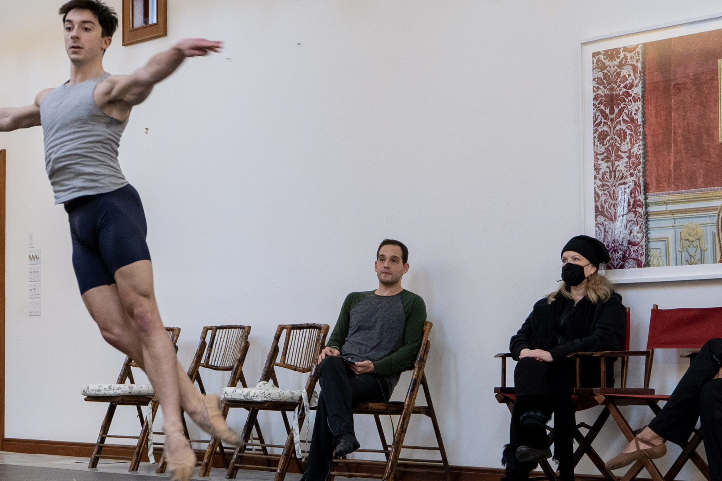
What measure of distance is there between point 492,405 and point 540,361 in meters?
0.86

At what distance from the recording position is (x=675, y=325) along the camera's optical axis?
4266 mm

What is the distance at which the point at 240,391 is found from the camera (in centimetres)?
514

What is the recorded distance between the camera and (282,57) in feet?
19.9

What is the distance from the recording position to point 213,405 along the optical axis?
289 cm

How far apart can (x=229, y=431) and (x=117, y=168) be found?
82 cm

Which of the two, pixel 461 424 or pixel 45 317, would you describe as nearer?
pixel 461 424

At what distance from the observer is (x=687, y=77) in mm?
4453

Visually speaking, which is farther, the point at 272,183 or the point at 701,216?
the point at 272,183

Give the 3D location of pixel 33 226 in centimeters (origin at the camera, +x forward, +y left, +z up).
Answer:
(739, 236, 10)

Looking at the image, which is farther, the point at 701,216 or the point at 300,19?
the point at 300,19

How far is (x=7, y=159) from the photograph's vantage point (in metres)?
7.62

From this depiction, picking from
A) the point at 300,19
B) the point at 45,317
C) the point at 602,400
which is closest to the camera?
the point at 602,400

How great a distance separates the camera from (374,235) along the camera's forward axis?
552cm

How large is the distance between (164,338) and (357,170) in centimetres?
292

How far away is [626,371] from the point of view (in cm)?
448

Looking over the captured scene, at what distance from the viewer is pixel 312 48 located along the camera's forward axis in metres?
5.93

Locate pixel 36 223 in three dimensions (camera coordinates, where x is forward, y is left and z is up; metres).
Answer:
(7.37, 2.34, 0.13)

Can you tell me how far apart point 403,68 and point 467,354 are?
1600 millimetres

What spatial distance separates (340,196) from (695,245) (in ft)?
6.87

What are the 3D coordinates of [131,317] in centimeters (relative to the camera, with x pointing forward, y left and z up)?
(287, 65, -22)

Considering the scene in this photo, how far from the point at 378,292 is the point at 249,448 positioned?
1.41m

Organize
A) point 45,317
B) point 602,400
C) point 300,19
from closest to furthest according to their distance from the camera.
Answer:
point 602,400
point 300,19
point 45,317
